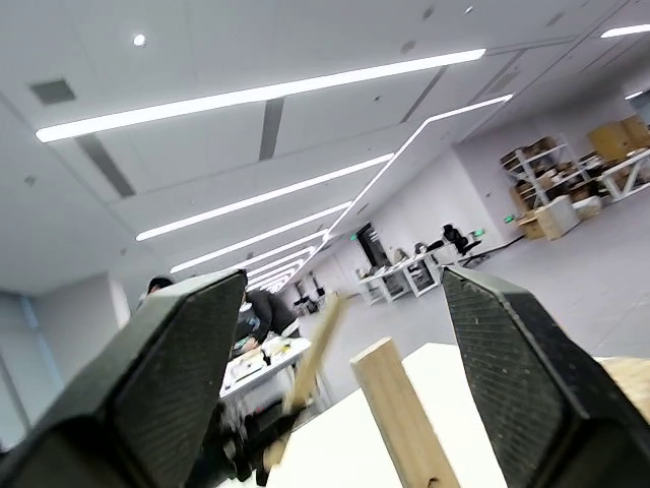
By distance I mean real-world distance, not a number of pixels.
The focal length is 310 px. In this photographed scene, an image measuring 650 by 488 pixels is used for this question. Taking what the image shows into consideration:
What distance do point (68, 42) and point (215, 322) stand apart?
2194mm

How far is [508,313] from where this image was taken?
2.54 inches

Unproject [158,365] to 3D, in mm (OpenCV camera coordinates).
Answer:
(-35, 21, 60)

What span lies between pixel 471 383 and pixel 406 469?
0.172 m

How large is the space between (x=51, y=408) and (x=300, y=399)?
32.3 centimetres

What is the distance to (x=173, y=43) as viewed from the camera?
172.2 cm

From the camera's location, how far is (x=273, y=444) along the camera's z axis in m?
0.323

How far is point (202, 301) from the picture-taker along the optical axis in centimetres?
7.3

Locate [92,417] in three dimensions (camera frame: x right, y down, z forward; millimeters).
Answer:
(-37, 24, 47)

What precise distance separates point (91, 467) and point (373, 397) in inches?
8.06

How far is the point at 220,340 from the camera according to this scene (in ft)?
0.275

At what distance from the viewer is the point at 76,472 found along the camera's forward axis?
4.6 cm

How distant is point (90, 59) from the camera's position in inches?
63.52

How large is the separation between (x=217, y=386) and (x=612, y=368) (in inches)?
22.36

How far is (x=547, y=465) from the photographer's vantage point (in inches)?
2.16

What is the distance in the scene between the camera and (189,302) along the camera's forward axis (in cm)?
6.9

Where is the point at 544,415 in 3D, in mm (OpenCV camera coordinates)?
(37, 28, 55)

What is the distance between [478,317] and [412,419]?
0.602 ft
